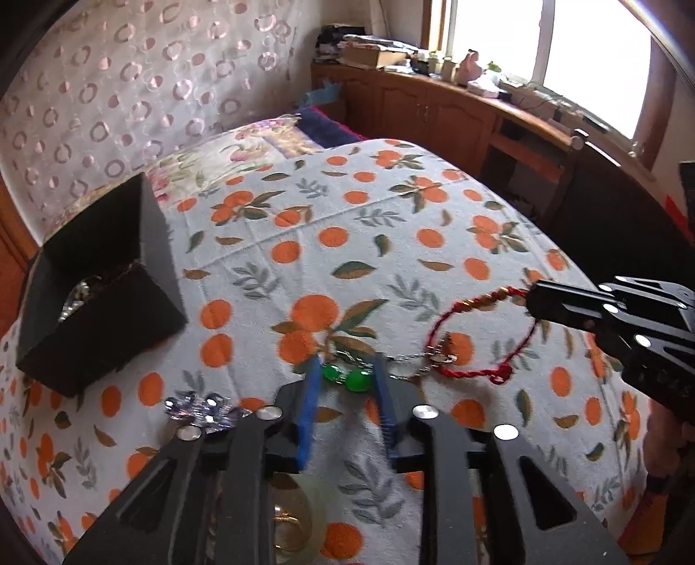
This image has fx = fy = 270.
depth to the orange-print bedspread at [391, 243]: 18.5 centimeters
the crystal clip at [204, 407] z-depth: 11.4 centimeters
d(the orange-print bedspread at [391, 243], the crystal clip at [204, 407]): 15.6 centimeters
farther from lens, the point at [515, 361] or the point at [446, 81]: the point at [446, 81]
range to the point at [336, 214]: 20.1 centimeters
